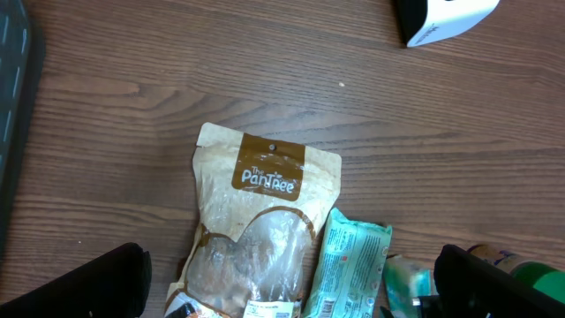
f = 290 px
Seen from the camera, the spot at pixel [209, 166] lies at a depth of 28.2 cm.
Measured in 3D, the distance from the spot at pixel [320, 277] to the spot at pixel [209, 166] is 16.3 cm.
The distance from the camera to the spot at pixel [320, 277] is 30.1 cm.
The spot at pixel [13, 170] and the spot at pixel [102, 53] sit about 13.8 cm from each other.
